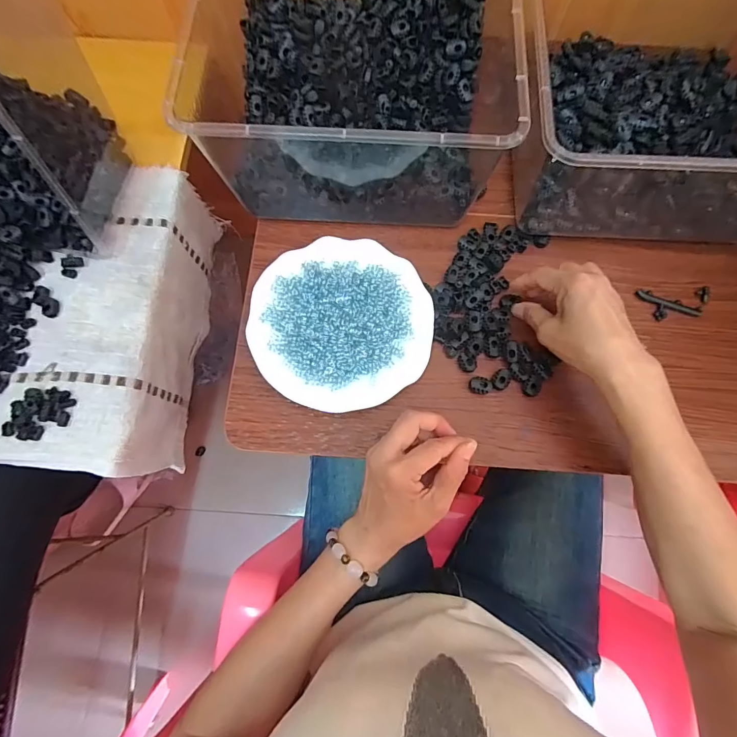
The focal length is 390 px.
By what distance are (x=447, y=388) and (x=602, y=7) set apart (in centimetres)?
51.0

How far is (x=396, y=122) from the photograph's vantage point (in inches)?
17.49

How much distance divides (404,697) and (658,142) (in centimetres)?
53.0

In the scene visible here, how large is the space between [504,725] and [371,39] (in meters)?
0.598

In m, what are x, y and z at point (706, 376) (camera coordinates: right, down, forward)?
(0.356, 0.008, 0.405)

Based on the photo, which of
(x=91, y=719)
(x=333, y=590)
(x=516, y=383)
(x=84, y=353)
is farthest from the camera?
(x=91, y=719)

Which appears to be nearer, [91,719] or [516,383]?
[516,383]

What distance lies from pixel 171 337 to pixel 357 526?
0.340m

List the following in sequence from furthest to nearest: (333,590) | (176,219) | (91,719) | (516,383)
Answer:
1. (91,719)
2. (176,219)
3. (516,383)
4. (333,590)

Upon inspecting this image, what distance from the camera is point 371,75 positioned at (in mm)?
436

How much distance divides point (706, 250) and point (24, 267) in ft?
2.499

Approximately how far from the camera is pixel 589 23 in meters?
0.489

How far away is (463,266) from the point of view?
43.2cm

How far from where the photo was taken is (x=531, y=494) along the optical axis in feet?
1.623

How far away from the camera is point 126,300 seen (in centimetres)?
45.9

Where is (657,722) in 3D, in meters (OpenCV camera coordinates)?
(0.294, 0.360, 0.396)

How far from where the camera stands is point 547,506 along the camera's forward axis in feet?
1.599

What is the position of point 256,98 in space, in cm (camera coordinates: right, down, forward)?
(-12.3, -30.0, 43.7)

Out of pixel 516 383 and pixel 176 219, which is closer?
pixel 516 383

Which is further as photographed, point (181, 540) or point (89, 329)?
point (181, 540)

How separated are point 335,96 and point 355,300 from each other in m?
0.240

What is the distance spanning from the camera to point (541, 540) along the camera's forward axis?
1.567 ft

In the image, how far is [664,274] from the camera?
0.433m
